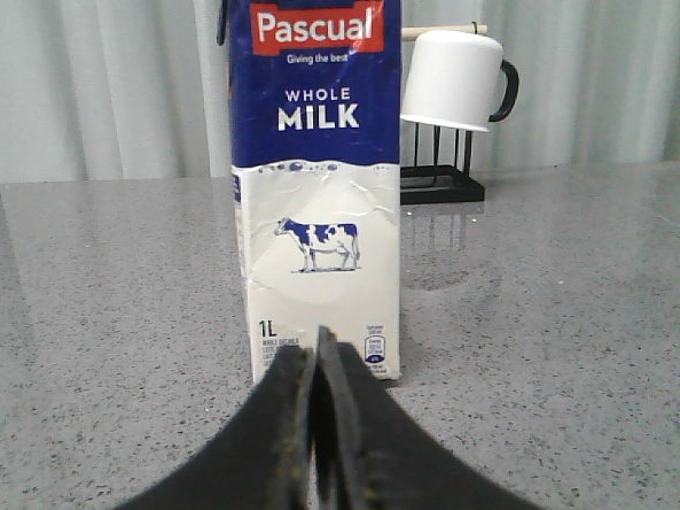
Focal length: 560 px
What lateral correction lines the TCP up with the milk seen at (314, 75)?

right 3 mm

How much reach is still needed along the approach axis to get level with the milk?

155 mm

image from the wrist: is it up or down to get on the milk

up

